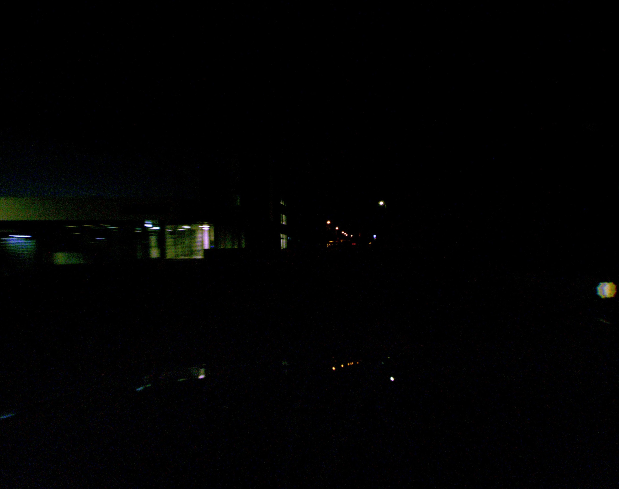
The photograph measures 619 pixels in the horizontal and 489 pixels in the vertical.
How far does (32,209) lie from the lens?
15162 millimetres

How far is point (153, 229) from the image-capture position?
2198cm

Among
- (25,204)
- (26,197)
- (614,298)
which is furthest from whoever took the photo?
(26,197)

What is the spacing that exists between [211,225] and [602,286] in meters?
22.7

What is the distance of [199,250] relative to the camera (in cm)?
1926

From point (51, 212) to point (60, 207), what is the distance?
66 cm

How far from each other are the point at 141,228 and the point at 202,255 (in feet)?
17.2

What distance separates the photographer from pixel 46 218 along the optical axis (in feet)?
50.2

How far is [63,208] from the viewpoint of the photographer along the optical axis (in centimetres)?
1538

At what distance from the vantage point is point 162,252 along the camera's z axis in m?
20.1

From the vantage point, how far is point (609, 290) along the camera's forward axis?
6930 mm

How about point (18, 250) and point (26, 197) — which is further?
point (26, 197)

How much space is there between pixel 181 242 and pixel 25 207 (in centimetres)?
958

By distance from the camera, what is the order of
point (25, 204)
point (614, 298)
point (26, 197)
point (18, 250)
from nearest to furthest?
point (614, 298) → point (18, 250) → point (25, 204) → point (26, 197)

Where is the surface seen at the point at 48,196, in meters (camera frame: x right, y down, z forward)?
(-18.46, -3.53, 15.29)

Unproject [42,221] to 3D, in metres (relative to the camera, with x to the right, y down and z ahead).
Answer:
(-18.80, -1.78, 15.26)

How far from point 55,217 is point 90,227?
4.01 meters

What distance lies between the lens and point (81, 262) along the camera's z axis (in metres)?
17.0

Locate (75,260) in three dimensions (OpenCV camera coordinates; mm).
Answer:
(-18252, 1021, 16892)

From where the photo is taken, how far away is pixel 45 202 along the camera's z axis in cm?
1524

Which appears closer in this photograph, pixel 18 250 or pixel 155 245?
pixel 18 250

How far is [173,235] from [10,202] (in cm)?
974

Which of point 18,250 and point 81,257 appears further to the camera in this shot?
point 81,257
